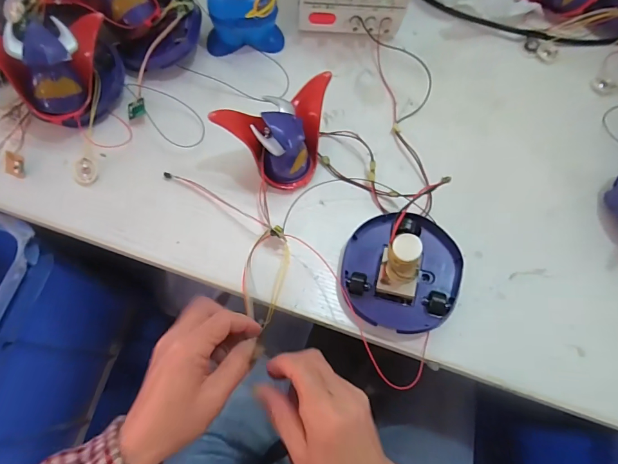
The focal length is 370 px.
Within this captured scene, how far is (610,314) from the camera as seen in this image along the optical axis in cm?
37.3

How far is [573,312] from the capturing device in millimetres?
369

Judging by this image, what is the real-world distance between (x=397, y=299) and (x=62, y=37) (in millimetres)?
415

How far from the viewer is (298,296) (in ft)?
1.16

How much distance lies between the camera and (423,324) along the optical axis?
0.33m

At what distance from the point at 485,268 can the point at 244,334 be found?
249 mm

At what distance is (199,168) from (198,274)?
0.391 ft

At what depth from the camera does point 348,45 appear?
1.554 feet

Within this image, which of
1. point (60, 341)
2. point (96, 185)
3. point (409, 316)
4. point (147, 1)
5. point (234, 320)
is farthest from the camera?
point (60, 341)

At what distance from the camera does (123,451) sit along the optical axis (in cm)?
24.4

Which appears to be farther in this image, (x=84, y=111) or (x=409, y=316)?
(x=84, y=111)

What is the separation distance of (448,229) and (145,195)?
0.32 meters

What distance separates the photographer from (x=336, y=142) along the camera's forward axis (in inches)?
16.46

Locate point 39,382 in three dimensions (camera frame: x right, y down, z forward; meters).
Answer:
(-0.334, 0.186, 0.427)

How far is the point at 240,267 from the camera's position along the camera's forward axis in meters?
0.36

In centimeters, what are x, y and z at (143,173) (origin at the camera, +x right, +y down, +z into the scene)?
(-17.9, -6.3, 38.1)

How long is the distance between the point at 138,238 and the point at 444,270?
0.972ft

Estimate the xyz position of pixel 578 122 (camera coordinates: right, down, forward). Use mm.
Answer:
(316, -130, 460)

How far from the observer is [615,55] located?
0.50 metres

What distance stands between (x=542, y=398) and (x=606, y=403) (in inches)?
2.31

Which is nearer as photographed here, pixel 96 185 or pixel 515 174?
pixel 96 185

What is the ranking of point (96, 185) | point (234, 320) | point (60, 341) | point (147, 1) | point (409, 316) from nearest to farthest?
point (234, 320), point (409, 316), point (96, 185), point (147, 1), point (60, 341)

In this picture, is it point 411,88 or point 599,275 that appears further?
point 411,88
